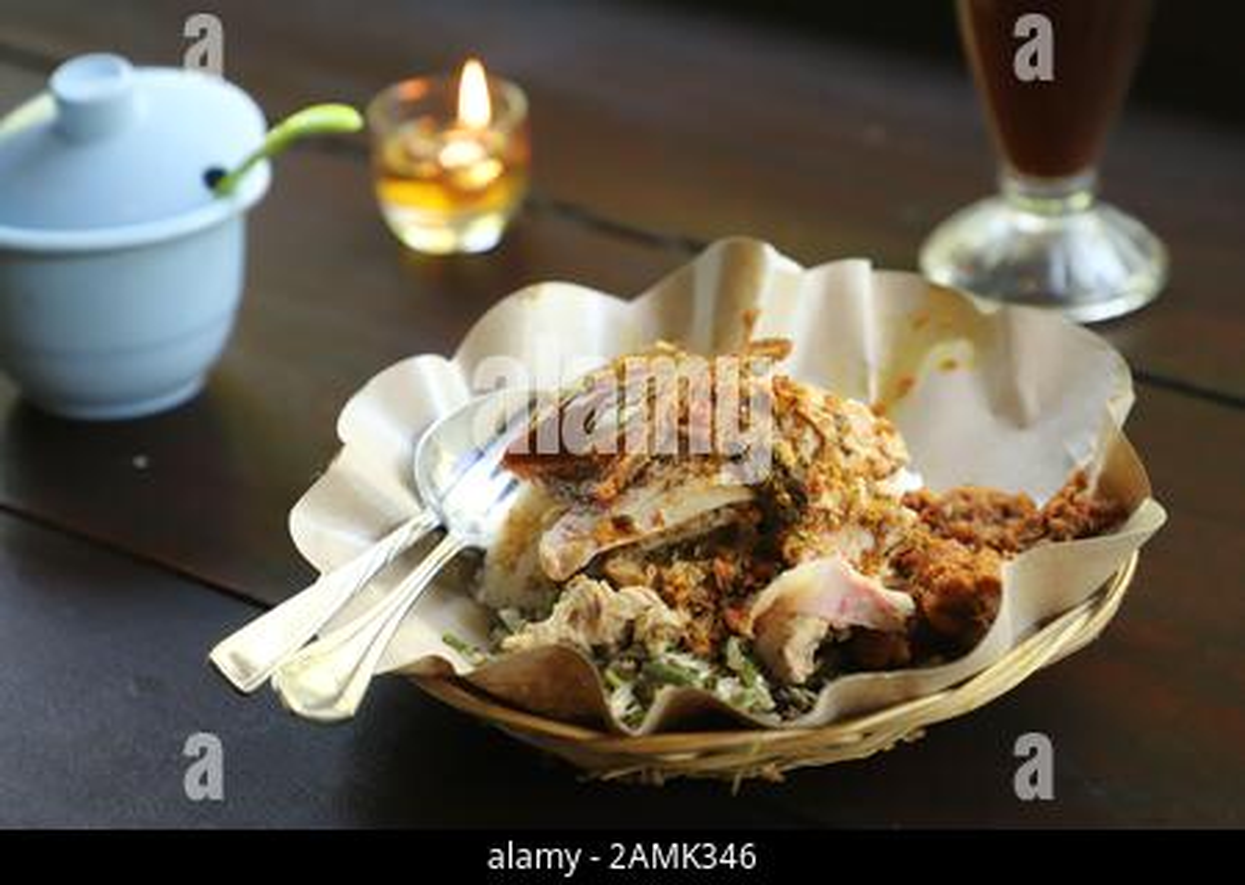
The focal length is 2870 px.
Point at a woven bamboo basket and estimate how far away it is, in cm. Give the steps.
Pixel: (789, 742)
Edges: (430, 692), (1105, 626)
Size in pixels = √((1105 - 430)² + (692 - 626)²) = 678 px
True size ≈ 18.1 cm
Depth = focal length × true size / size in pixels = 2870 × 18.1 / 678 = 76.6 cm
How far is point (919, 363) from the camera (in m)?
0.945
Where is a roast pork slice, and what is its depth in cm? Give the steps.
Pixel: (640, 521)
Edges: (540, 551), (748, 488)
Size in pixels = √((748 - 540)² + (551 - 488)²) = 217 px
True size ≈ 6.2 cm
Depth = focal length × true size / size in pixels = 2870 × 6.2 / 217 = 82.0 cm
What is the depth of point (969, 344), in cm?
93.7
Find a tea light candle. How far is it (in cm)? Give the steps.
Pixel: (449, 159)
Edges: (441, 253), (468, 62)
Size in pixels = √((468 - 441)² + (253 - 62)²) = 193 px
True size ≈ 7.4 cm
Depth = focal length × true size / size in pixels = 2870 × 7.4 / 193 = 110.0 cm
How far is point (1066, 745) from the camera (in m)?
0.808
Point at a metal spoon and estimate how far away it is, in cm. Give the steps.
Pixel: (466, 524)
Edges: (308, 717), (521, 396)
Size in pixels = √((521 - 308)² + (717 - 396)²) = 385 px
True size ≈ 11.6 cm
Depth = focal length × true size / size in pixels = 2870 × 11.6 / 385 = 86.5 cm
